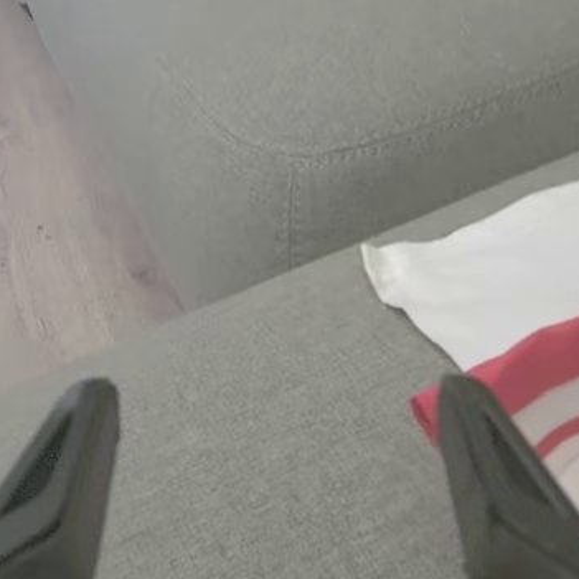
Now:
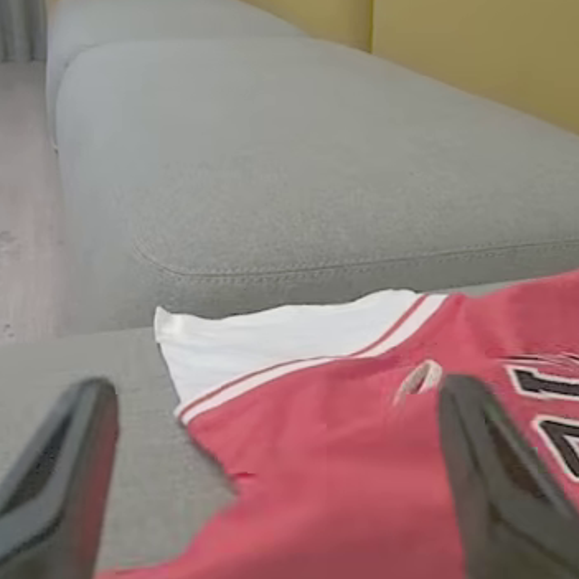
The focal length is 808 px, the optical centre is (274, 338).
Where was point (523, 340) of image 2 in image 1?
out of view
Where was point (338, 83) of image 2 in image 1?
out of view
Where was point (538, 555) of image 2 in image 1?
on the gripper
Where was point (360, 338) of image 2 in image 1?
out of view
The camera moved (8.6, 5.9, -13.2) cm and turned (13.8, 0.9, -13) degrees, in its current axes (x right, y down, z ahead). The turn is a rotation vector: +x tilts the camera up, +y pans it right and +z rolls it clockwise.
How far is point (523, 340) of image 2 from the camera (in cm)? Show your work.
Match in image 1: out of view, so can't triangulate
Depth by eye ~ 33.8 cm
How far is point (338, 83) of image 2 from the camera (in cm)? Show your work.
Match in image 1: out of view, so can't triangulate
Depth by eye ~ 103.7 cm
